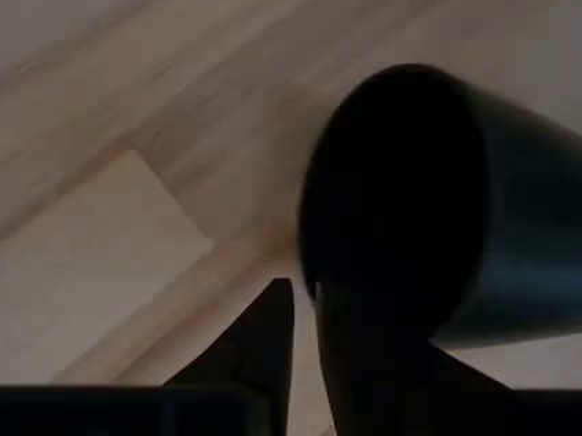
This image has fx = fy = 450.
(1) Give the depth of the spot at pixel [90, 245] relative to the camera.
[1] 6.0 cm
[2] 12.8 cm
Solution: [2]
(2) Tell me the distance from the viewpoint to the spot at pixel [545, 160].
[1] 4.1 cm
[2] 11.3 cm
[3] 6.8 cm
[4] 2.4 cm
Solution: [2]
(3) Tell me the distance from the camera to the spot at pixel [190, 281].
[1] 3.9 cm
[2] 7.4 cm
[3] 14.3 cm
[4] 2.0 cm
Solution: [3]
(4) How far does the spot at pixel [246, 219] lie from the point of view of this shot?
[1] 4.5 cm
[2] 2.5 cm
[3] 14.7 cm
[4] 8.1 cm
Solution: [3]
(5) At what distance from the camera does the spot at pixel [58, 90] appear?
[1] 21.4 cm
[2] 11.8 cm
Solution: [2]
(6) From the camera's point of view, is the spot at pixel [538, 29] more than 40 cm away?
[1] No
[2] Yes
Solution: [1]
